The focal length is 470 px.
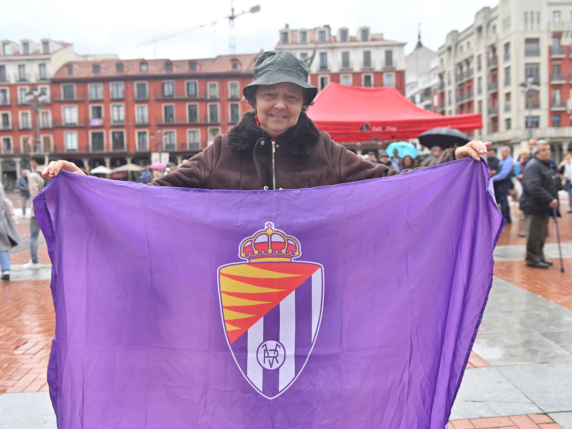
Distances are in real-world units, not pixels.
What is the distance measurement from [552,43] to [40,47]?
58.6m

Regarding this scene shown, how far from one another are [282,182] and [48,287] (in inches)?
210

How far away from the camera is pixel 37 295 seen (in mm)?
5963

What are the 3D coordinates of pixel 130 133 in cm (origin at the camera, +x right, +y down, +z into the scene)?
(-1784, -936, 5390)

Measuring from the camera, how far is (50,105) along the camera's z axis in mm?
54288

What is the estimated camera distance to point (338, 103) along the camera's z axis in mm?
10397

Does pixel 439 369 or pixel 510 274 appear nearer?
pixel 439 369

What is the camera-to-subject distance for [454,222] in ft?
6.90

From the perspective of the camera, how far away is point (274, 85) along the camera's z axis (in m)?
2.15

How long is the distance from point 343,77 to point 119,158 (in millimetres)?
27969

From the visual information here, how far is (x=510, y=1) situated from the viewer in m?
48.3

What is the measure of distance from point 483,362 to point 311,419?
7.06 ft

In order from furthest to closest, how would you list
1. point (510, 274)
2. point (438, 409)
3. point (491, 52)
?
point (491, 52) → point (510, 274) → point (438, 409)

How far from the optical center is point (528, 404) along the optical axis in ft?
9.30

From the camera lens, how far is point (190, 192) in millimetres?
2070

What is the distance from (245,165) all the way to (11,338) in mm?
3420

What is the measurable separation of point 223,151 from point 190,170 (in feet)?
0.62

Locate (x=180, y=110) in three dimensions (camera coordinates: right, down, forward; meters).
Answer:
(-12.12, -12.04, 54.12)

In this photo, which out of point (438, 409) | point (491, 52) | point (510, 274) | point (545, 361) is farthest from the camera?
point (491, 52)

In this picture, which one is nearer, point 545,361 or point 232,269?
point 232,269

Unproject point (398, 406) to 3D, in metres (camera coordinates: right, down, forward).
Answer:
(0.46, 0.78, 1.92)

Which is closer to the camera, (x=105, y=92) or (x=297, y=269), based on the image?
(x=297, y=269)

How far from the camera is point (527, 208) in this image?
273 inches
